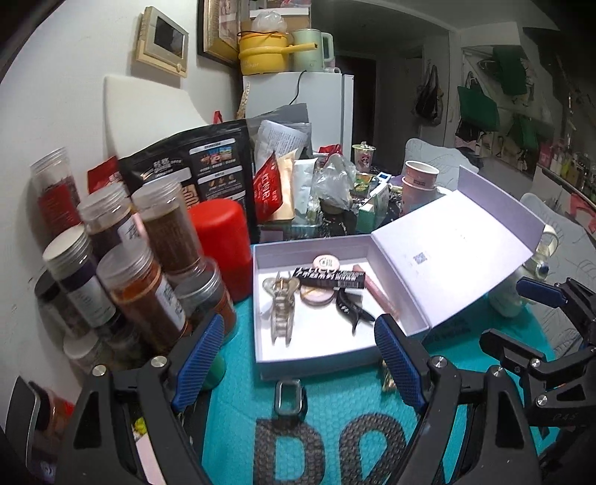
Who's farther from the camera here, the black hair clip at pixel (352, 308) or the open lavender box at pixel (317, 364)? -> black hair clip
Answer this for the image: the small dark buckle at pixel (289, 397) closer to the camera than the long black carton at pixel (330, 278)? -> yep
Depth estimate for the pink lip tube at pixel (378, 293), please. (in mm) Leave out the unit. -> 361
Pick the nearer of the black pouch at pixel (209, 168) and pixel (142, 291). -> pixel (142, 291)
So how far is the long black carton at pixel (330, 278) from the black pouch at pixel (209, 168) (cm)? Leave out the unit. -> 27.9
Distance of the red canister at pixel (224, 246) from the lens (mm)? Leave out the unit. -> 309
